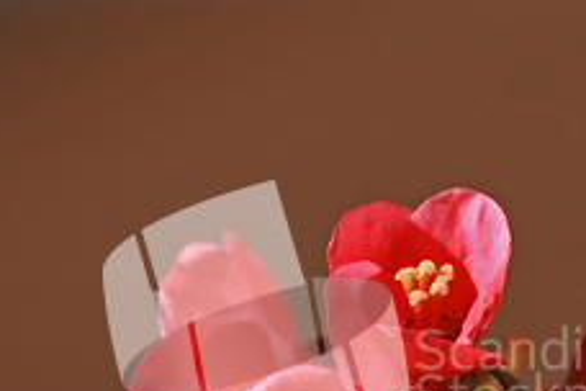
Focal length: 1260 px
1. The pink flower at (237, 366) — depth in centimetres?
20.6 cm.
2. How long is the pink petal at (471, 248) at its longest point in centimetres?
2.2 cm.
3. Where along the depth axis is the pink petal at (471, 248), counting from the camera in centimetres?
21.1 cm.
